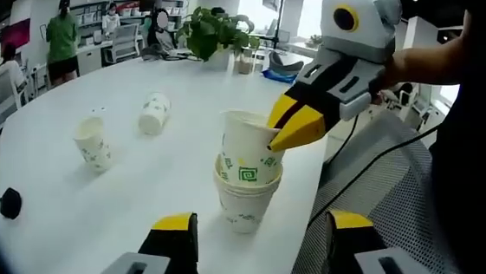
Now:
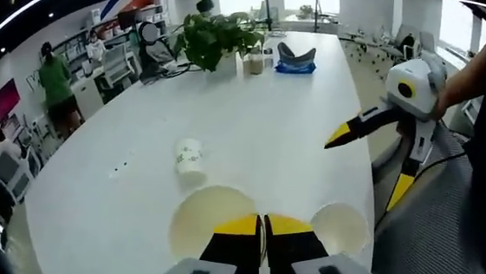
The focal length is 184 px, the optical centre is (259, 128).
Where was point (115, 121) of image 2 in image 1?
[107, 80]
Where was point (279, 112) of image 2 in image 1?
[249, 103]
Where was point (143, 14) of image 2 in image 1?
[163, 3]
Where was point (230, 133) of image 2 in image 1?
[198, 106]
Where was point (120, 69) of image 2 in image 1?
[127, 48]
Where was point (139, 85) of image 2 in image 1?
[138, 60]
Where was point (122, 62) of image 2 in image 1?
[131, 42]
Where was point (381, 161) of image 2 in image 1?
[332, 156]
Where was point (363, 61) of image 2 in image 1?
hidden
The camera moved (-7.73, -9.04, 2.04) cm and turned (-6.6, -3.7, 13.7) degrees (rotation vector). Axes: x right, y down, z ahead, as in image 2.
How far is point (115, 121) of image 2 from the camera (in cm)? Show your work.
Same point in image 1: (107, 80)
Lens distortion: too large to triangulate
Depth by eye ~ 58.7 cm
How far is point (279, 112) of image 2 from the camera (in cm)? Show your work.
Same point in image 1: (249, 103)
Lens distortion: small
Corrected for the turn = (249, 103) rotated by (6.6, 3.7, -13.7) degrees = (252, 83)
Parallax in y = 83 - 112 = -29 px
Pixels from centre = 83 - 128 = -45 px
Depth = (focal length * move down - pixels from centre * move ahead) / parallax = (184 * (-9.04) - (-45) * 2.04) / (-29) = (-1663.36 - (-91.8)) / (-29) = -1571.56 / (-29) = 54.2 cm
